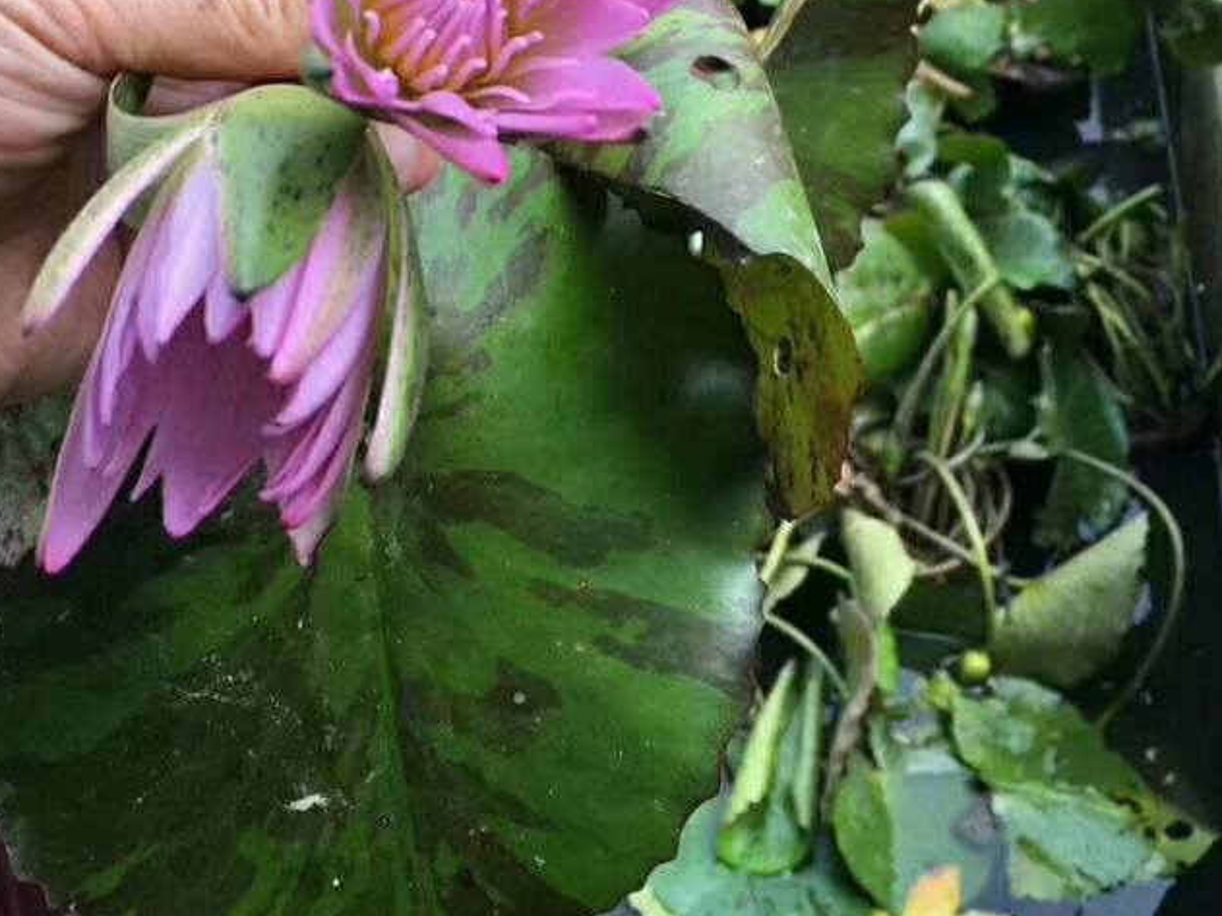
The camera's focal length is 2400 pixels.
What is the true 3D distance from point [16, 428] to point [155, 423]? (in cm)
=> I'd say 8.9 cm.
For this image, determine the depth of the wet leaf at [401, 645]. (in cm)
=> Approximately 50.6 cm.
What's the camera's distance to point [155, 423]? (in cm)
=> About 42.8 cm.
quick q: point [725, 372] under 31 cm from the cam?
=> no
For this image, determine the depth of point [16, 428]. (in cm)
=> Maybe 50.5 cm.
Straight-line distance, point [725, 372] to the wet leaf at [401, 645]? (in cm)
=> About 9.0 cm apart.
